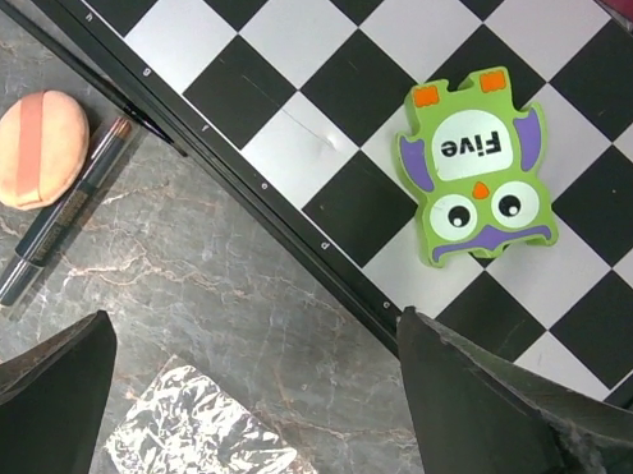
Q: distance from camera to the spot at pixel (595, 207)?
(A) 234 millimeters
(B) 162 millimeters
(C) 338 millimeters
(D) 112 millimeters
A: A
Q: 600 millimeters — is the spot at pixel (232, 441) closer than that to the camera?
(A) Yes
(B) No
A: A
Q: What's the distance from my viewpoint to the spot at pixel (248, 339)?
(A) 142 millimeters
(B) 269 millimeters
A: B
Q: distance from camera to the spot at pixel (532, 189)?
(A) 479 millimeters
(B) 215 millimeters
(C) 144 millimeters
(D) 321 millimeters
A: B
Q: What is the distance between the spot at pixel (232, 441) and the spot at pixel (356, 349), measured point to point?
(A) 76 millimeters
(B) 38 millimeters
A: A
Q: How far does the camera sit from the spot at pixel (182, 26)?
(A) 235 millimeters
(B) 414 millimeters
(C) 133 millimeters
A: A
